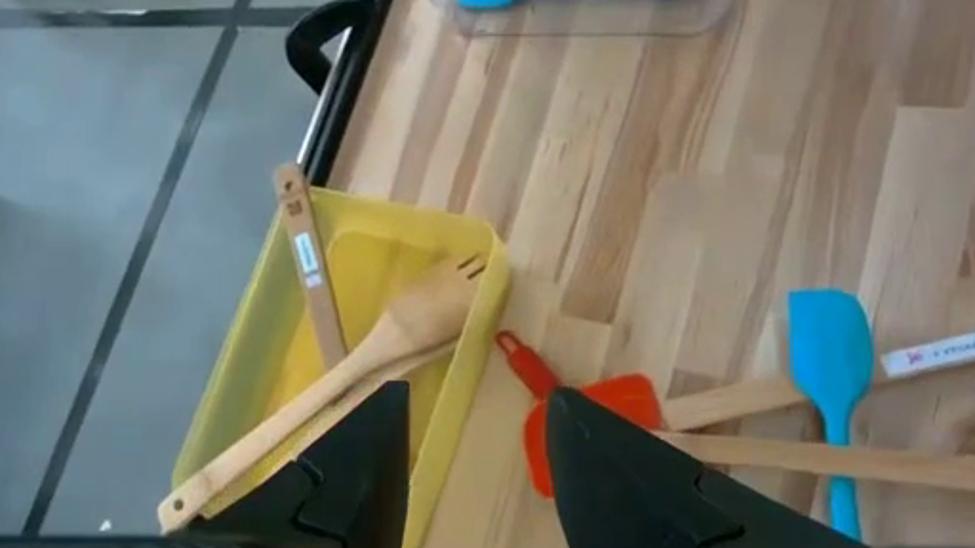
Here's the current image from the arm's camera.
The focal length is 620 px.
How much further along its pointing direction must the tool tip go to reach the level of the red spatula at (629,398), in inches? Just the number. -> 9.3
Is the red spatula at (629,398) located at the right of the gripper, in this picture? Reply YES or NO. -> YES
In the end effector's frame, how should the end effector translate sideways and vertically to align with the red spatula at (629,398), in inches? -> right 4.5 / down 4.6
